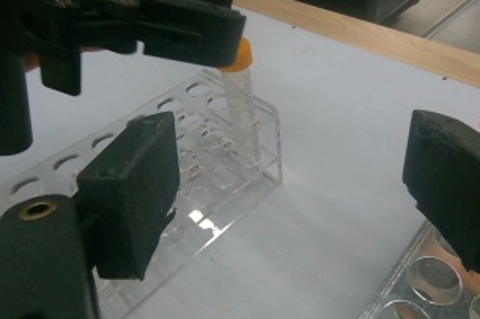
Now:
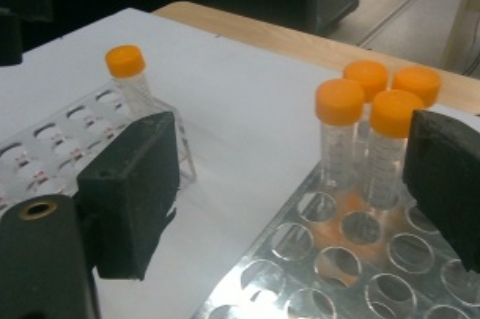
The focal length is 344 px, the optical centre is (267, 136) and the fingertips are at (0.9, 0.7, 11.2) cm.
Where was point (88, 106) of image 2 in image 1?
[178, 98]
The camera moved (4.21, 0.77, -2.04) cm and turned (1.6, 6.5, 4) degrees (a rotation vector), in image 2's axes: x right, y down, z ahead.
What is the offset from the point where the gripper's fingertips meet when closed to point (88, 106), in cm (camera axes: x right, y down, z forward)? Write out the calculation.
In image 1: (178, 98)
Lens distortion: small
Without the rotation = (178, 98) rotated by (-1.6, -6.5, -4) degrees = (133, 114)
Parallax in x = 133 - 88 = 45 px
Pixels from centre = 133 - 267 = -134 px
Depth = (focal length * move right - pixels from centre * move ahead) / parallax = (344 * 4.21 - (-134) * (-2.04)) / 45 = (1448.24 - 273.36) / 45 = 1174.88 / 45 = 26.1 cm
Right of the camera = (x - centre x) * depth / focal length = (88 - 267) * 26.1 / 344 = -13.6 cm
Down from the camera = (y - centre y) * depth / focal length = (106 - 136) * 26.1 / 344 = -2.3 cm
From the fingertips = (right, down, depth) - fingertips = (-13.6, -2.3, 26.1) - (0.9, 0.7, 11.2) = (-14.5, -3.0, 14.9) cm
Between the fingers? no
